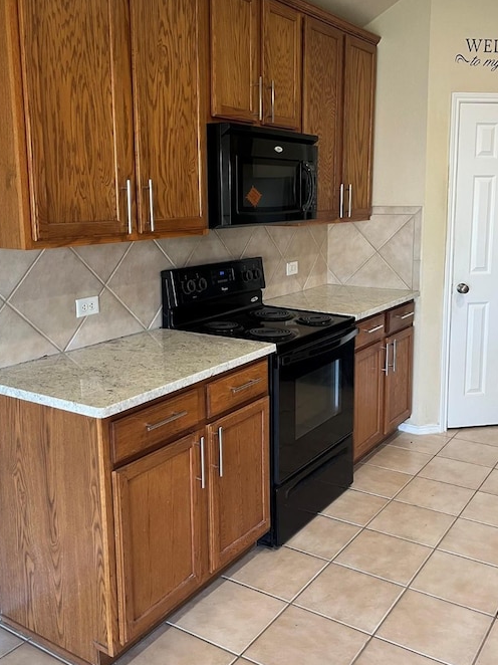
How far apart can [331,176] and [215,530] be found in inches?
79.6

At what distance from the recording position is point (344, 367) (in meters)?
3.09

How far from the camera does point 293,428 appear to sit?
273 cm

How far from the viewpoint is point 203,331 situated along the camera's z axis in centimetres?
284

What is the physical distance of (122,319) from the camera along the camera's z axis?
2679mm

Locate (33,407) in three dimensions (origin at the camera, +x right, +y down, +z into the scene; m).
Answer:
(-0.67, 0.23, 2.02)

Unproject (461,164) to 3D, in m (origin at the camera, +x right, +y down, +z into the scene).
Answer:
(1.25, -0.99, 3.72)

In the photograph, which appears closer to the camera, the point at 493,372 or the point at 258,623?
the point at 258,623

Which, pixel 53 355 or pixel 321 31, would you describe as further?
pixel 321 31

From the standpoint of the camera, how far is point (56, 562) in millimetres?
2087

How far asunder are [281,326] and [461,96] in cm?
186

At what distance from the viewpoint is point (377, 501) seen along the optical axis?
10.5ft

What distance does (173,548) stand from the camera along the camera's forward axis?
2.20m

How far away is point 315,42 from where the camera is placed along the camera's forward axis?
318cm

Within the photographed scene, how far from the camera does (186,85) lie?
2394 millimetres

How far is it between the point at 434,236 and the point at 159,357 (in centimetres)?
214

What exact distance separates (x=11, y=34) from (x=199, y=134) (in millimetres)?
847

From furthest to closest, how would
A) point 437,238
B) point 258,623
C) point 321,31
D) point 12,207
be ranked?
1. point 437,238
2. point 321,31
3. point 258,623
4. point 12,207

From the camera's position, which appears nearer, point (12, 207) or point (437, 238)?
point (12, 207)

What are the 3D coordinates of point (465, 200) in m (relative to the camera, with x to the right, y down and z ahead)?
(1.29, -0.79, 3.77)

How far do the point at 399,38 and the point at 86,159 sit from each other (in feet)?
8.03

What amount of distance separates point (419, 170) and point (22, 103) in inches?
100

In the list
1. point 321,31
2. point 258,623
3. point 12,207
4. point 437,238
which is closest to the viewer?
point 12,207
